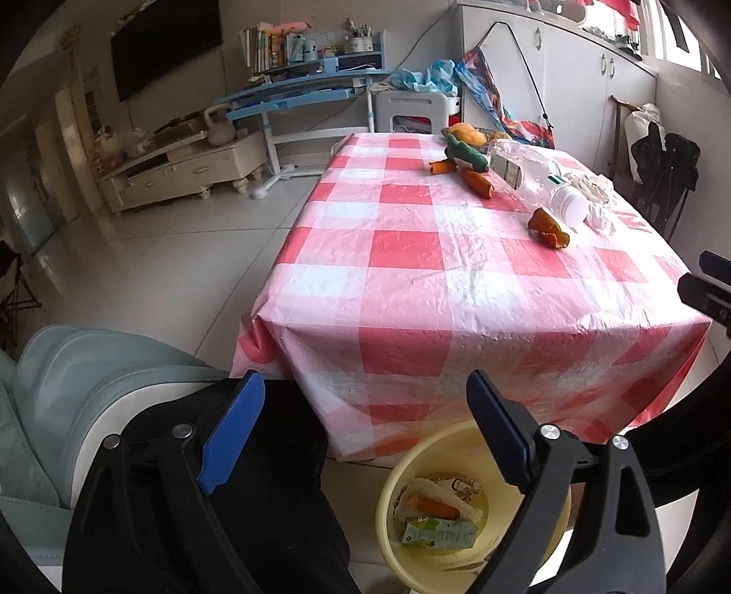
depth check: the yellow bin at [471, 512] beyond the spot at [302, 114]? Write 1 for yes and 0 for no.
0

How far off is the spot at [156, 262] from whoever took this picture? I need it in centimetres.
105.8

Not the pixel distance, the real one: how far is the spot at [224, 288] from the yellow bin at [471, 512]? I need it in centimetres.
92.6

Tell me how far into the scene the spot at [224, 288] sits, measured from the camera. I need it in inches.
34.4

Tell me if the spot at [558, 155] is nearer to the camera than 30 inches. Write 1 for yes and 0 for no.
1

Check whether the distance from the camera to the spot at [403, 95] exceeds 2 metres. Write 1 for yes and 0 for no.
0

